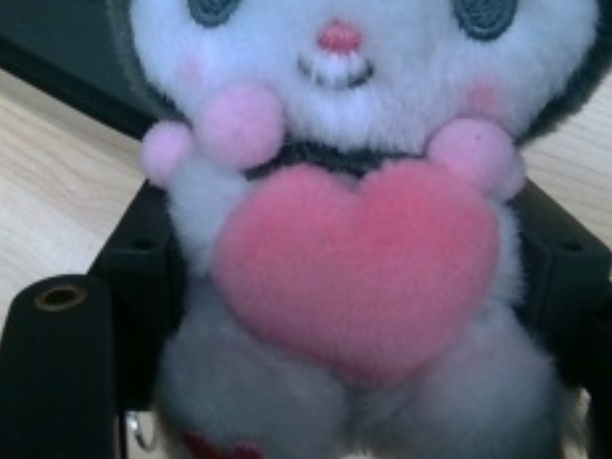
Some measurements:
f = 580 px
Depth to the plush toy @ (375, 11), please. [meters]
Estimated at 0.070 meters.

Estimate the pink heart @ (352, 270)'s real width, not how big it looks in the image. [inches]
I'd say 1.2 inches.

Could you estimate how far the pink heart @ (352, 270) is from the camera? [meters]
0.068 meters, roughly.

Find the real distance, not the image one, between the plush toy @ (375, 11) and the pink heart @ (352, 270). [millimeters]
Around 31 millimeters, point to point.

